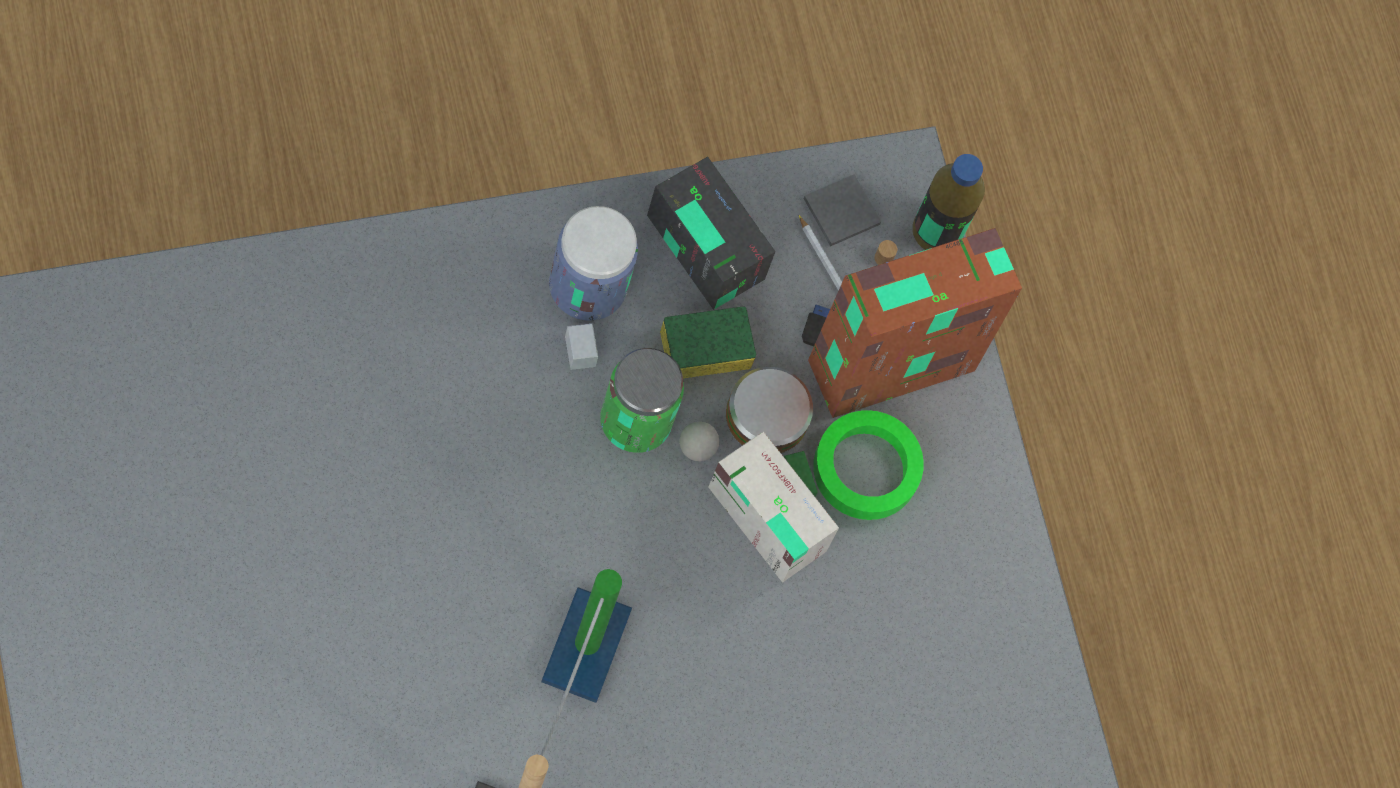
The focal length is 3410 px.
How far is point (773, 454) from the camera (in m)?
3.36
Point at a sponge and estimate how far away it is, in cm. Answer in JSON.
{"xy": [709, 341], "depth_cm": 343.5}
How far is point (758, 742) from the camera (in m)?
3.33
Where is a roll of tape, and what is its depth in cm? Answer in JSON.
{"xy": [888, 433], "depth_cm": 344.4}
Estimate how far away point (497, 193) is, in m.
4.28
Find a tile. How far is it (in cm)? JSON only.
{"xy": [842, 210], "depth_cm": 353.9}
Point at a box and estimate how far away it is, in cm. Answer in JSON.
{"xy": [710, 233], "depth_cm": 343.5}
